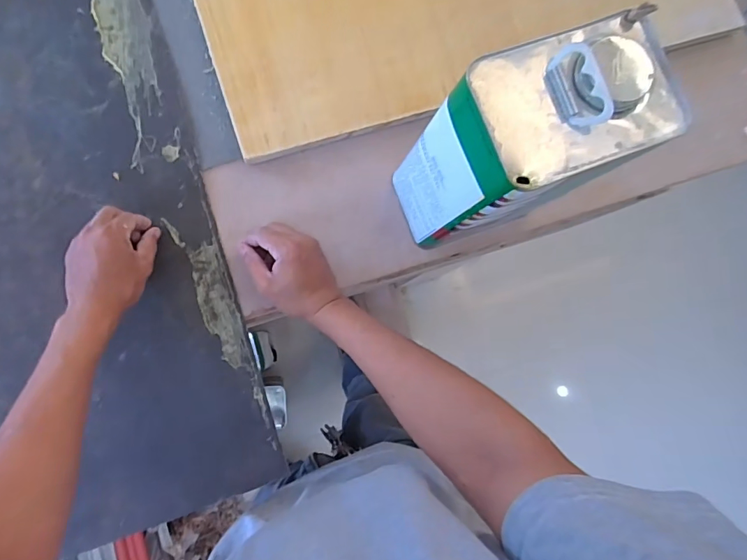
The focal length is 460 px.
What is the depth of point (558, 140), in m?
0.389
